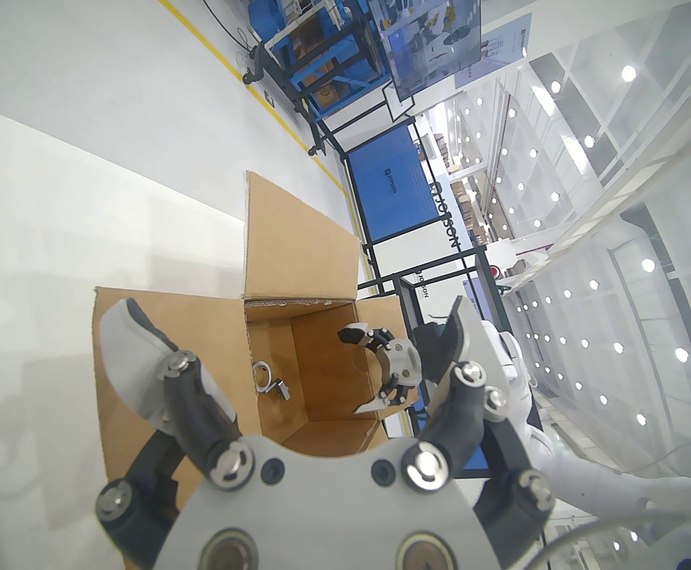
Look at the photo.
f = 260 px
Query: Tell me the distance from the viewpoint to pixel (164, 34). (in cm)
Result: Around 125.5 cm
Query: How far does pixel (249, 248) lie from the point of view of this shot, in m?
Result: Around 0.254 m
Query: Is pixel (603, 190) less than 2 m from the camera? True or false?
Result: False
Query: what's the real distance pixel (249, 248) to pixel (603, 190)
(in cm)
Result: Around 467.5 cm
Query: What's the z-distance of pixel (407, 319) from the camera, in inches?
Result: Around 42.7 in
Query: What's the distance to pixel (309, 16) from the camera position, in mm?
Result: Around 2275 mm
